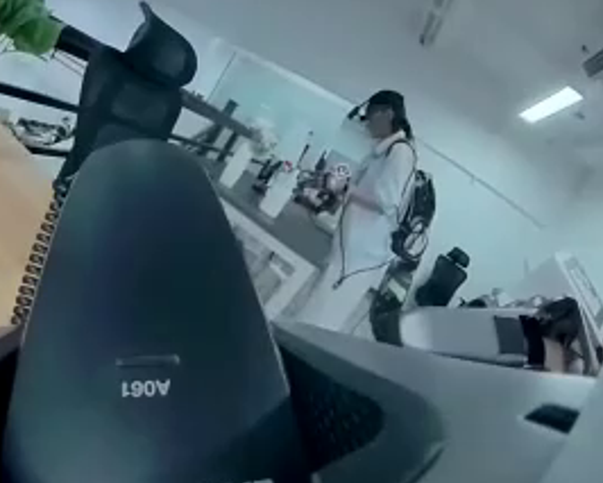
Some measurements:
Can you estimate how far pixel (282, 109) is from pixel (327, 57)?
[A] 0.98 m [B] 0.23 m [C] 2.01 m [D] 0.48 m
[A]
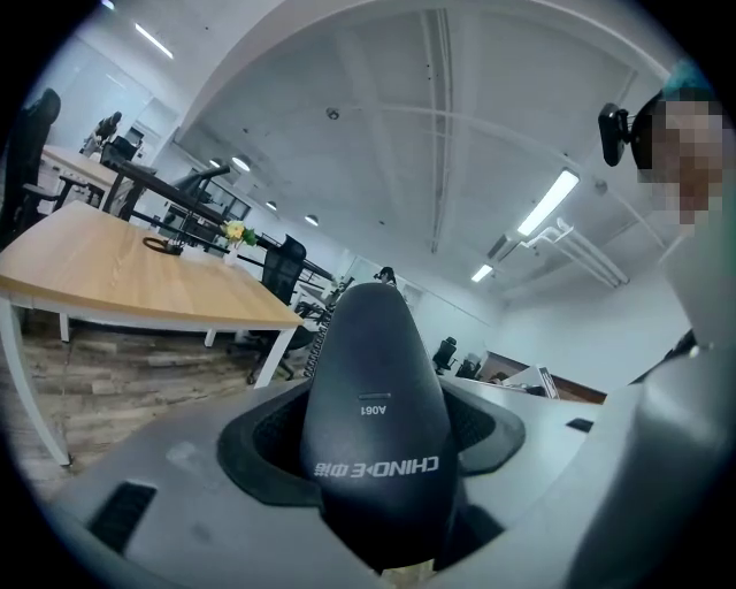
Can you estimate how far pixel (252, 369) is from pixel (343, 216)?
[A] 2.87 m [B] 5.75 m [C] 4.07 m
[B]
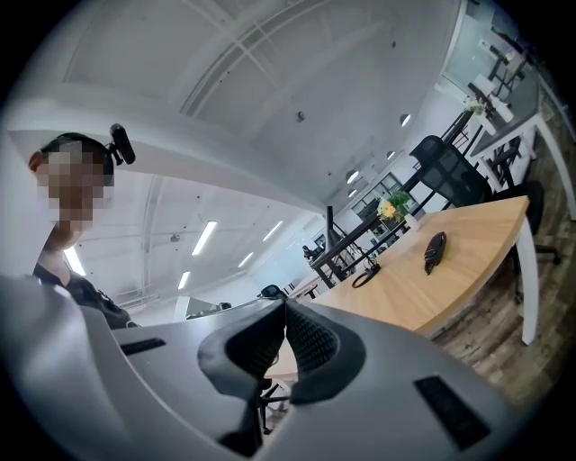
Can you estimate how far pixel (325, 186) is from pixel (294, 163)?
[A] 0.49 m [B] 1.01 m [C] 4.32 m [D] 2.09 m
[D]
